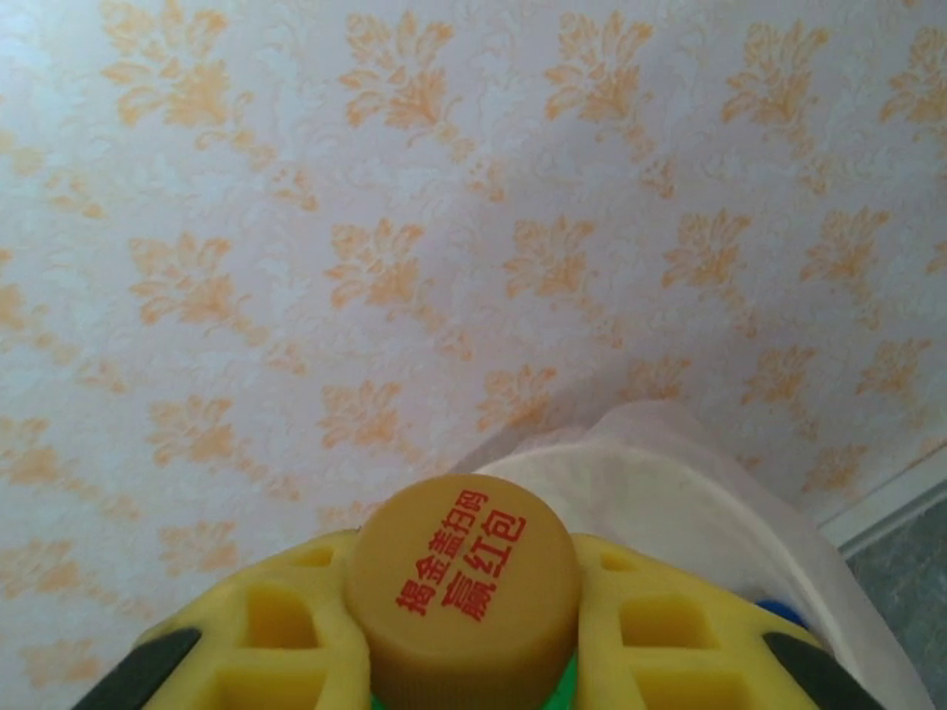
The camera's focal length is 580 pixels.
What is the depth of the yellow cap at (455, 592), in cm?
7.2
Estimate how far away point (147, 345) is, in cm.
29.4
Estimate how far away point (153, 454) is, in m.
0.328
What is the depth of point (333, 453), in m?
0.353
